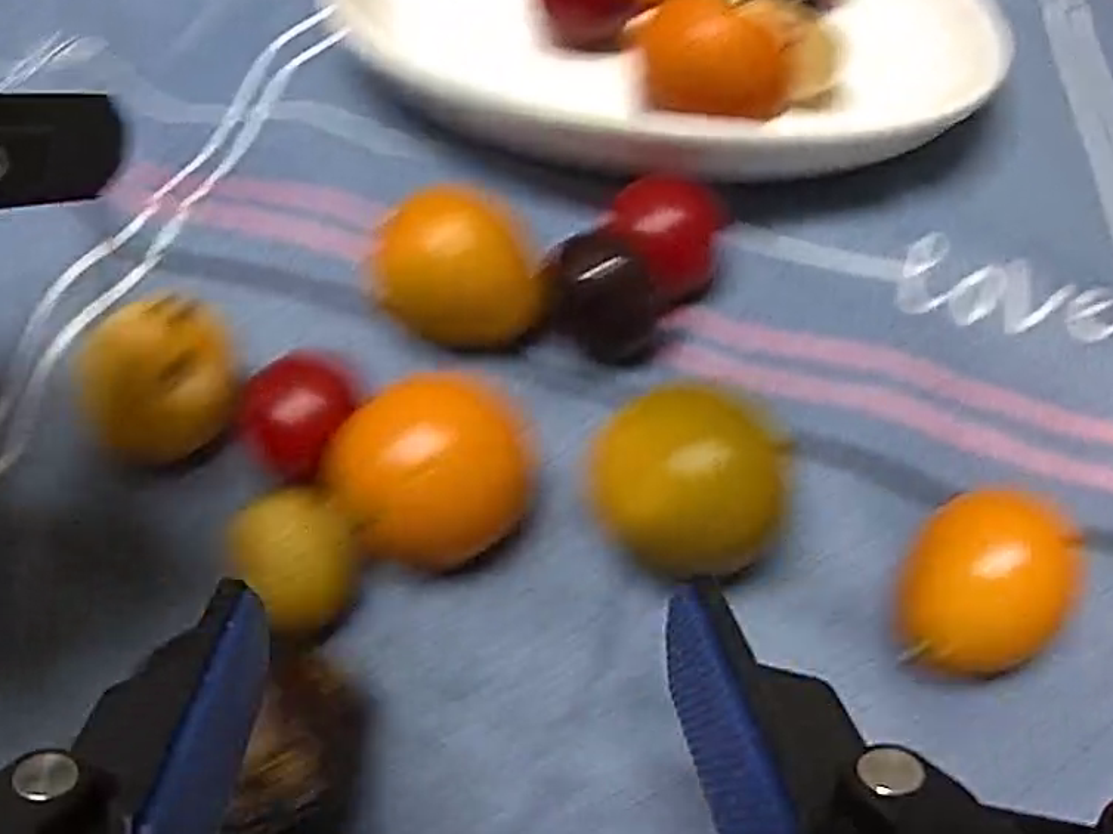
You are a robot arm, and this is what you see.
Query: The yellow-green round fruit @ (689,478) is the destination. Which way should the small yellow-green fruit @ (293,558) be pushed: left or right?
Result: right
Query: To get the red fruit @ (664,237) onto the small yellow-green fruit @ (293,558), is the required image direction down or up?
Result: down
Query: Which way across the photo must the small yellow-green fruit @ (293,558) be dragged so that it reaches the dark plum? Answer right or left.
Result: right
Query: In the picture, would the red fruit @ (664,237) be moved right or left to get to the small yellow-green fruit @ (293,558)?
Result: left
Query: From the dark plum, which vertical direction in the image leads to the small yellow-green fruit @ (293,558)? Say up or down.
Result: down
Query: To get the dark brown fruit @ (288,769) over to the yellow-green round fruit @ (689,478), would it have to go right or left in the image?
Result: right
